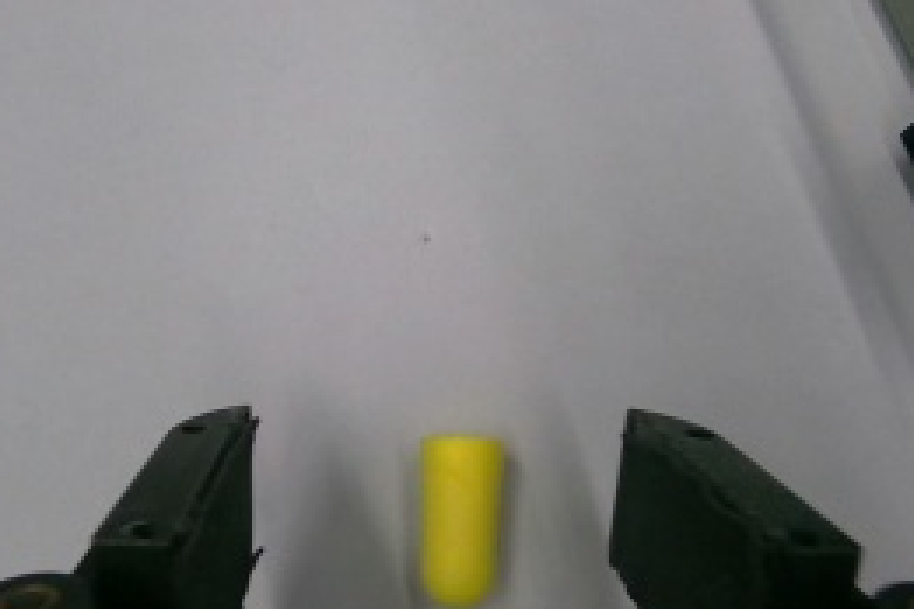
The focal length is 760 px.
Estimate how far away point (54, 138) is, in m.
0.136
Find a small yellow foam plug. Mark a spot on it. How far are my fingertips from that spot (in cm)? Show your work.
Where the fingertips would meet: pixel (419, 450), depth ~ 11.2 cm
Small yellow foam plug: pixel (460, 519), depth ~ 10.7 cm
Forward = object depth - fingertip depth = 10.7 - 11.2 = -0.5 cm
Right of the fingertips ~ 0.5 cm
Down from the fingertips ~ 1.0 cm
Distance = sqrt(forward**2 + right**2 + down**2) = sqrt((-0.5)**2 + 0.5**2 + 1.0**2) = 1.2 cm
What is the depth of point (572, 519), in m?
0.117
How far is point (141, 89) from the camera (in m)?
0.137
